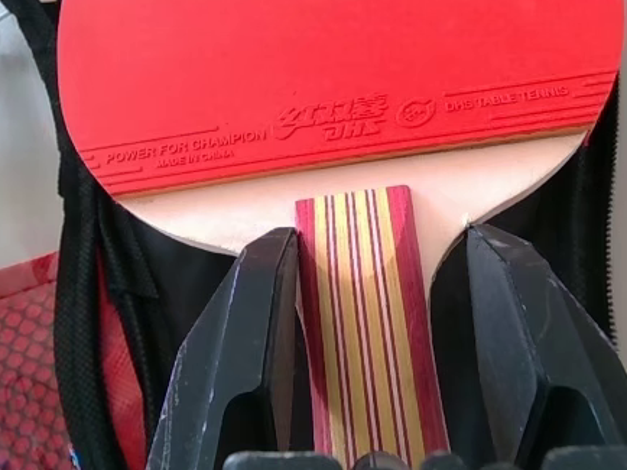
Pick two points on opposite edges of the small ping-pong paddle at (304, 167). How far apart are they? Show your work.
Real span ≈ 11.8 cm
Opposite edges: (88, 167), (558, 167)
Span in the image = 558 − 88 = 470 px
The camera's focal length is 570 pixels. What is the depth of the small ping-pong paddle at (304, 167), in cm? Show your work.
Distance from the camera = focal length × real span ÷ span in the image = 570 × 11.8 ÷ 470 = 14.3 cm
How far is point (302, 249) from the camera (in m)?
0.131
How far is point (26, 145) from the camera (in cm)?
21.2
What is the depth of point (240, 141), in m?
0.146
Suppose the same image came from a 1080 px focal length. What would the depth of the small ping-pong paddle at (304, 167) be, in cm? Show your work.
Distance from the camera = focal length × real span ÷ span in the image = 1080 × 11.8 ÷ 470 = 27.1 cm
